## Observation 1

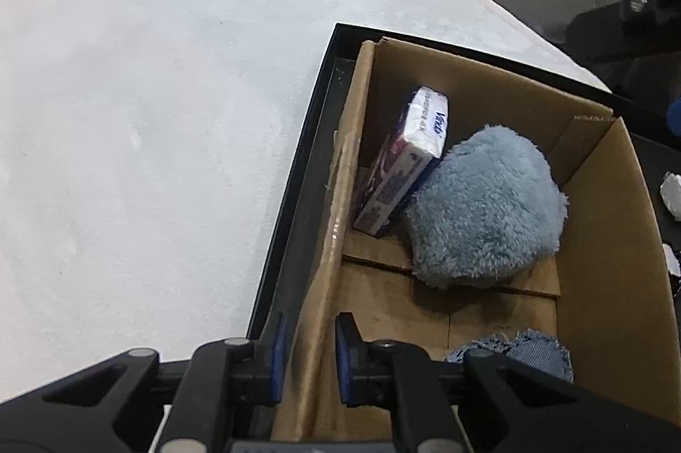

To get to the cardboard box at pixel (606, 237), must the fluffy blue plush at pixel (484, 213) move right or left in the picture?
right
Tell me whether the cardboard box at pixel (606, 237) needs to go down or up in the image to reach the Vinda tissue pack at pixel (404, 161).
up
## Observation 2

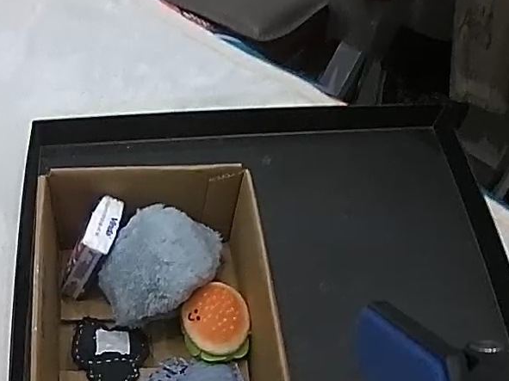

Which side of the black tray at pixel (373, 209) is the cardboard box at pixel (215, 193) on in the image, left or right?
left
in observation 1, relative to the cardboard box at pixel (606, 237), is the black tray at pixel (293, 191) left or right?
left
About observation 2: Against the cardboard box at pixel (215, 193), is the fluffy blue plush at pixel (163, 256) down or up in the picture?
down
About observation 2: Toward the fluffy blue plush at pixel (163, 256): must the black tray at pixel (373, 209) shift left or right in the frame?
left
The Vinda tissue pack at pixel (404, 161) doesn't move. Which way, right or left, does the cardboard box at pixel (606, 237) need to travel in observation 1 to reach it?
left
